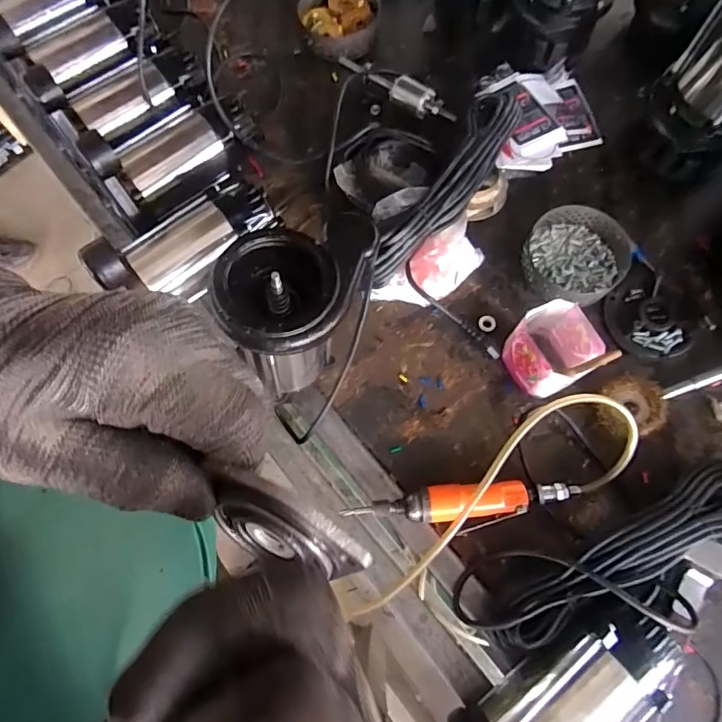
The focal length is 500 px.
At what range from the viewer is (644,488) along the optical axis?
24.70 inches

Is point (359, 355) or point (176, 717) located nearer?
point (176, 717)

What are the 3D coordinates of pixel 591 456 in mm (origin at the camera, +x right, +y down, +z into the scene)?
(291, 121, 633)

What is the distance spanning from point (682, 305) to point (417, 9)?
653 mm

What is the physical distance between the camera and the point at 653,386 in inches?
24.14

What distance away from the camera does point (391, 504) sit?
0.59 m

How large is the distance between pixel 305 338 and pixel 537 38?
26.09 inches

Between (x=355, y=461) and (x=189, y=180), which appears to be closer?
(x=355, y=461)

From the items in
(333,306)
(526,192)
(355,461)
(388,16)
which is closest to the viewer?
(333,306)

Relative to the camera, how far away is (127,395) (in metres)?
0.16

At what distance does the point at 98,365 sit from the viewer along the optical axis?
157mm

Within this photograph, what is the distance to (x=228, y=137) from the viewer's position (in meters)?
0.68

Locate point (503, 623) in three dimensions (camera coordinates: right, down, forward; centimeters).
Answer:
(14.6, 26.9, 50.7)

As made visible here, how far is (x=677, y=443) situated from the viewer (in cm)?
64.5

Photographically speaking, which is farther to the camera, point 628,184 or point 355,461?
point 628,184

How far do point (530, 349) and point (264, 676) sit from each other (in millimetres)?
522

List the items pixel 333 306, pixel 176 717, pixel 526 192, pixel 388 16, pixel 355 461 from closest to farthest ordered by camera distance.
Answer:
1. pixel 176 717
2. pixel 333 306
3. pixel 355 461
4. pixel 526 192
5. pixel 388 16

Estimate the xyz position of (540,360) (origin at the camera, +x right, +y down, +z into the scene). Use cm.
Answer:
(20.5, -0.1, 57.4)

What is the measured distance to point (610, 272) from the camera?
69.3 cm

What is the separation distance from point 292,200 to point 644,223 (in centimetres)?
51.7

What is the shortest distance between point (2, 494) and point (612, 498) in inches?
24.41

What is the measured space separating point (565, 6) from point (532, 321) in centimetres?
46.8

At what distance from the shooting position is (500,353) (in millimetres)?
646
